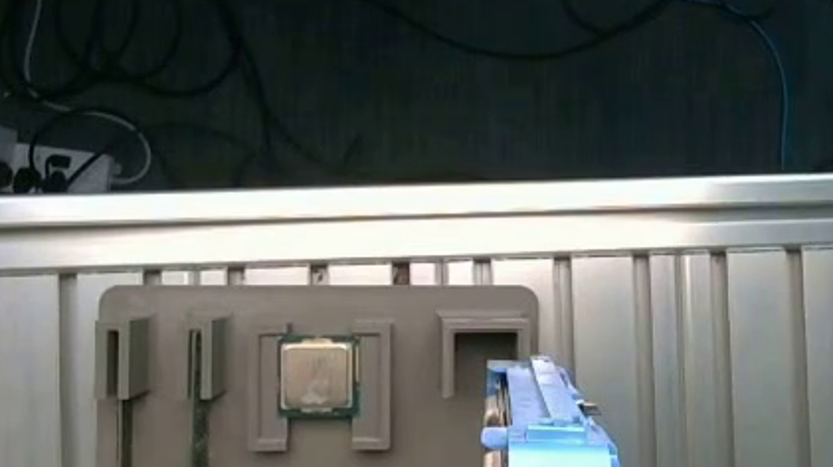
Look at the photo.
how wide the processor chip is? (Unit: centimetres)

3.3

Could you estimate how far the processor chip is from the camera? (Unit: centimetres)

35.8

